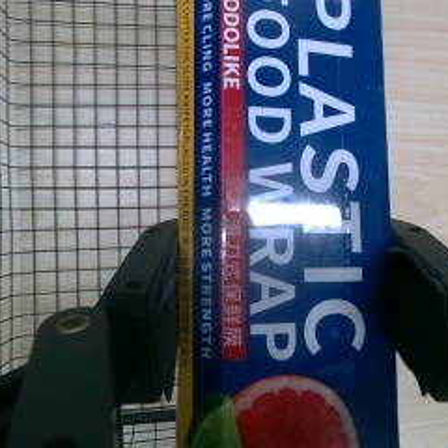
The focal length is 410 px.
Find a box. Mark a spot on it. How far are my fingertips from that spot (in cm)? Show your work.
Where the fingertips would meet: at (277, 251), depth ≈ 11.4 cm
Box: at (288, 379), depth ≈ 8.1 cm
Ahead = object depth - fingertip depth = 8.1 - 11.4 = -3.3 cm
Right of the fingertips ≈ 0.0 cm
Down from the fingertips ≈ 2.4 cm
Distance = √(ahead² + right² + down²) = √((-3.3)² + 0.0² + 2.4²) = 4.1 cm
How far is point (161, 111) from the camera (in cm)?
26.4
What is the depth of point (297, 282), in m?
0.085
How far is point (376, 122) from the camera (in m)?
0.094
